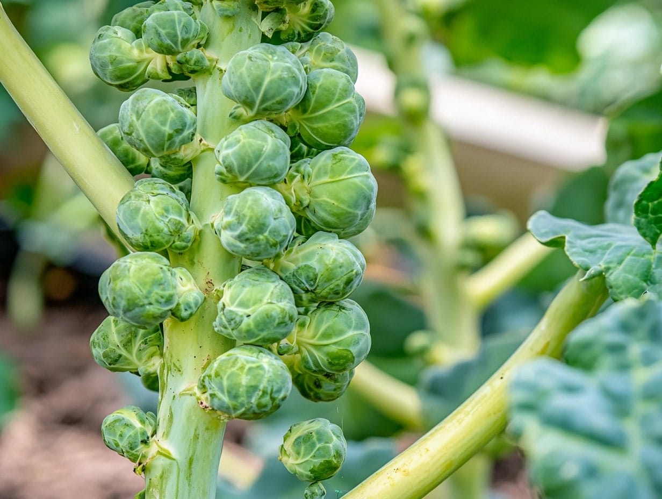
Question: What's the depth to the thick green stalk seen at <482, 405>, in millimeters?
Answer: 476 millimeters.

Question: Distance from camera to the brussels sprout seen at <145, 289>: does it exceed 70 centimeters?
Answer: Nope.

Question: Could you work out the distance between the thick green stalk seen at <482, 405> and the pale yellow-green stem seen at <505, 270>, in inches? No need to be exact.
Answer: 16 inches.

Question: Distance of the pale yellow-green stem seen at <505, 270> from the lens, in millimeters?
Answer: 874 millimeters.

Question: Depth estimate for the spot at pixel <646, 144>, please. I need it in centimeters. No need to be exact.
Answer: 84 centimeters.

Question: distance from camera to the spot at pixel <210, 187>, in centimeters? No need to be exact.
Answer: 45 centimeters.

